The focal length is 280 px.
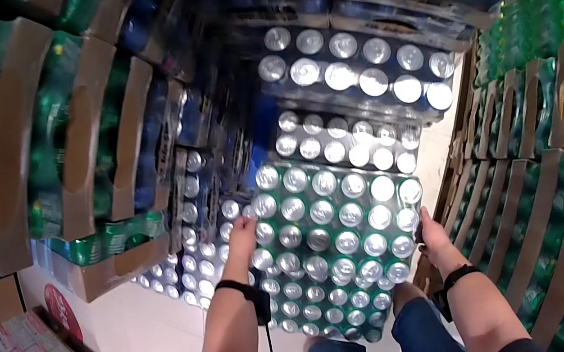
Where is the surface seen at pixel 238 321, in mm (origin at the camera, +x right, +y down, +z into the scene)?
(-74, 222, 386)

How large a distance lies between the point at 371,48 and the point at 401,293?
2.276 ft

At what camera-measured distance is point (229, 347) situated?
0.33 meters

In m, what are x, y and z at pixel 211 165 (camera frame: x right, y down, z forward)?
(-0.188, -0.029, 0.724)

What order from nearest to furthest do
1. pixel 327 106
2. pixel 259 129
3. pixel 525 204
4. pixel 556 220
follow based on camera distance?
pixel 556 220
pixel 525 204
pixel 327 106
pixel 259 129

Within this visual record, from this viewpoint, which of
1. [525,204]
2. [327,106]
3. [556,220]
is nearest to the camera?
[556,220]

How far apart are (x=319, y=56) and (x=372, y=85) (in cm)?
11.9

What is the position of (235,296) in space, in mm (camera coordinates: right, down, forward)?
(-86, 205, 442)

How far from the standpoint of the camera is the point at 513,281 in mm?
391

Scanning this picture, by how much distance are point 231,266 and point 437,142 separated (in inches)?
37.41

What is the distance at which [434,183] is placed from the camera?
1027 millimetres

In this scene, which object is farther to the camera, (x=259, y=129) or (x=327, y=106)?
(x=259, y=129)

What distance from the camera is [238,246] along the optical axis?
57.0cm

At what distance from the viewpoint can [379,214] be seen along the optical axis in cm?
60.8

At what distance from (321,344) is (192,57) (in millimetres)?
830

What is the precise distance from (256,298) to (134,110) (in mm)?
393

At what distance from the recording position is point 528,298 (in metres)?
0.32

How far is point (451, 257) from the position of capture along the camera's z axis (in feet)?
1.40

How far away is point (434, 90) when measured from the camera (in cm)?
45.4

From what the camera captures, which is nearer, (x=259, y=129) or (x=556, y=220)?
(x=556, y=220)

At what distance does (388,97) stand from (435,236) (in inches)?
11.72

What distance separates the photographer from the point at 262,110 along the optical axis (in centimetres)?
98.4
